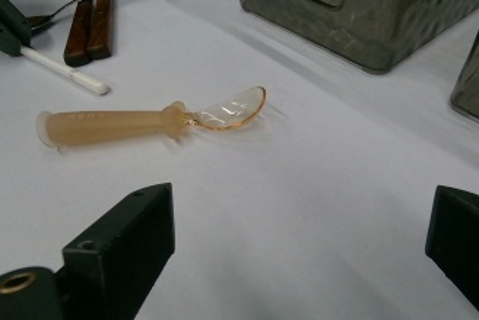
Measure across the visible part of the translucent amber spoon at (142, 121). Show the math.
Real span ~ 12.7 cm
Edges: (39, 134), (261, 107)
Span in the image = sqrt((261 - 39)**2 + (134 - 107)**2) = 224 px
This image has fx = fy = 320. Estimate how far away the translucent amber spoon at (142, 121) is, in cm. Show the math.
Distance = focal length * real span / span in the image = 320 * 12.7 / 224 = 18.1 cm
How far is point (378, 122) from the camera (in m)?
0.177
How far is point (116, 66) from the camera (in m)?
0.236
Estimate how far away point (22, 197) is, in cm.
16.8
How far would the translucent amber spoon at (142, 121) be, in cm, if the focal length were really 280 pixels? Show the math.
Distance = focal length * real span / span in the image = 280 * 12.7 / 224 = 15.9 cm
